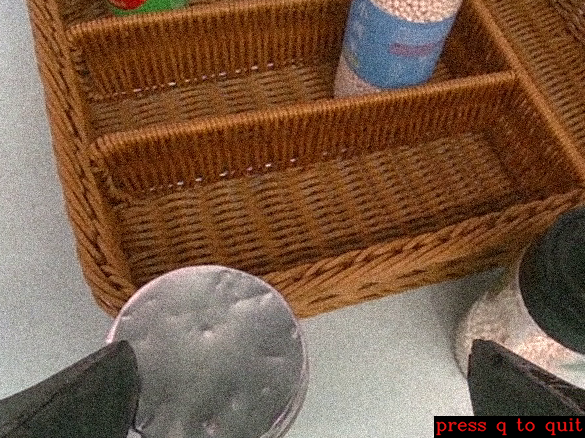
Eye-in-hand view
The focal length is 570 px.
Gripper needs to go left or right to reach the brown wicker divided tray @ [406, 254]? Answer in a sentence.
For alignment with the brown wicker divided tray @ [406, 254], the direction of travel is right.

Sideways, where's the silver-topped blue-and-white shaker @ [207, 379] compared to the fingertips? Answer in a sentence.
Centering the tool tip on the silver-topped blue-and-white shaker @ [207, 379] calls for a sideways translation of 2.6cm to the left.

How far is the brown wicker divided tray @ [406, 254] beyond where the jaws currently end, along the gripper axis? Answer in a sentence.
Projected onto the approach axis, the distance from the fingertips to the brown wicker divided tray @ [406, 254] comes to 10.9cm.

